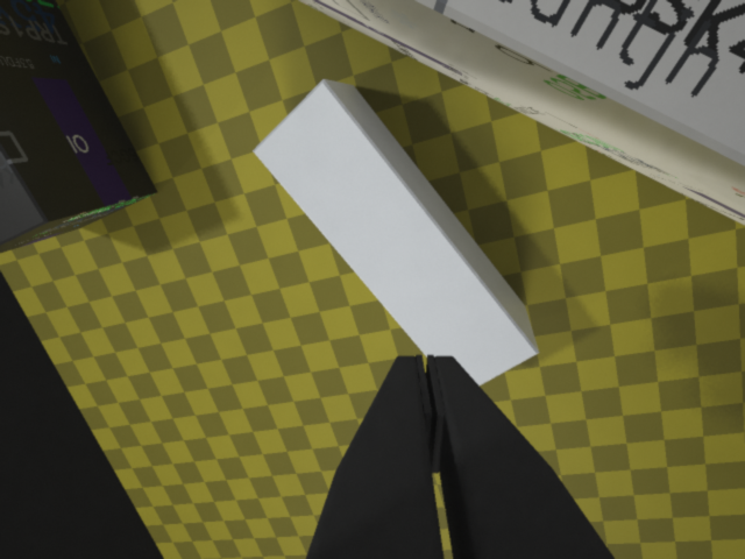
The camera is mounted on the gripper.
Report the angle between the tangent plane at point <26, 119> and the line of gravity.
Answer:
0 degrees
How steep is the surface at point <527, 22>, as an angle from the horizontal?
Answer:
0 degrees
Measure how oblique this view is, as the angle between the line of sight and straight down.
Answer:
24 degrees
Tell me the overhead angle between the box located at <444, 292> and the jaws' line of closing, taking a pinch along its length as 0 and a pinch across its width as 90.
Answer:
50 degrees
